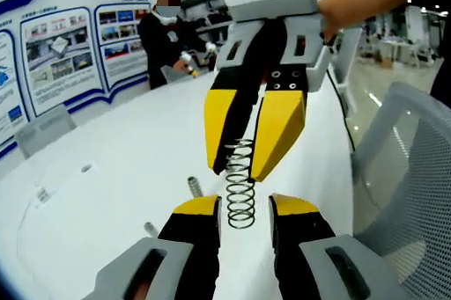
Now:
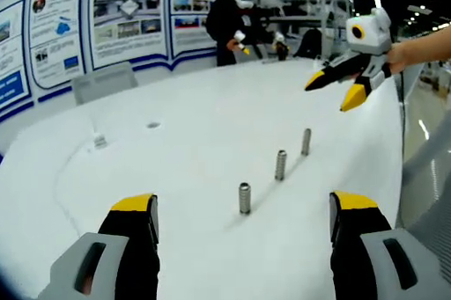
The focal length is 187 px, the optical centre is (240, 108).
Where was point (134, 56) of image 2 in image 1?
[72, 96]
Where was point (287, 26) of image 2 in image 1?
[217, 34]
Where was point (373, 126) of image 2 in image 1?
[310, 117]
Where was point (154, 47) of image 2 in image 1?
[89, 82]
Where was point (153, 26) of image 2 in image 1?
[85, 61]
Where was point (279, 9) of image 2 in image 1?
[205, 19]
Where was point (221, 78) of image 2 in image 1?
[151, 103]
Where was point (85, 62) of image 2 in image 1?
[27, 111]
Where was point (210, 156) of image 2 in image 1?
[136, 192]
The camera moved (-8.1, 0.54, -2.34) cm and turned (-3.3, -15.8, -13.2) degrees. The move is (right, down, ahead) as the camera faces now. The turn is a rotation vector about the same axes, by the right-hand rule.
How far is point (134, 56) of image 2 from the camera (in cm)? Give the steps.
In image 1: (72, 96)
Lens distortion: too large to triangulate
Depth by eye ≈ 186.4 cm
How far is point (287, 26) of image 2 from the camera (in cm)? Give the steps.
In image 1: (217, 34)
Lens distortion: too large to triangulate
Depth by eye ≈ 321.0 cm
